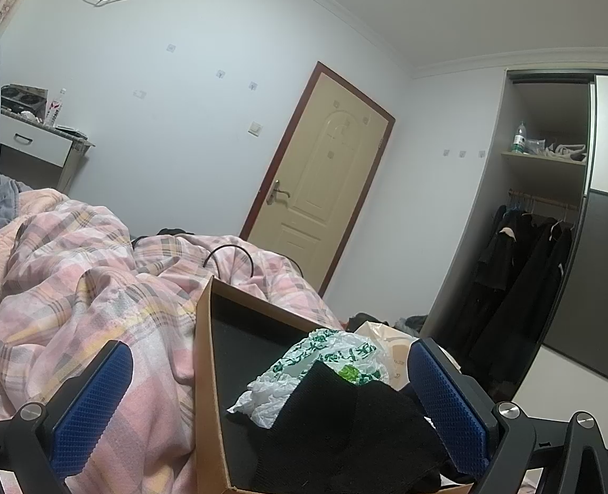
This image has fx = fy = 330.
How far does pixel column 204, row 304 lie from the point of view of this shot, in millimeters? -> 260
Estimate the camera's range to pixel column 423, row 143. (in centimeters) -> 248.3
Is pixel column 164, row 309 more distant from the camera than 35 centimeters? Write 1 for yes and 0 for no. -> 0
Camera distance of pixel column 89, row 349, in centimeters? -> 13.1
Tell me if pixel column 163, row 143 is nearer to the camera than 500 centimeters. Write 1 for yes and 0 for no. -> 1
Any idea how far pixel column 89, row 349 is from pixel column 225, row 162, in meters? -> 2.186
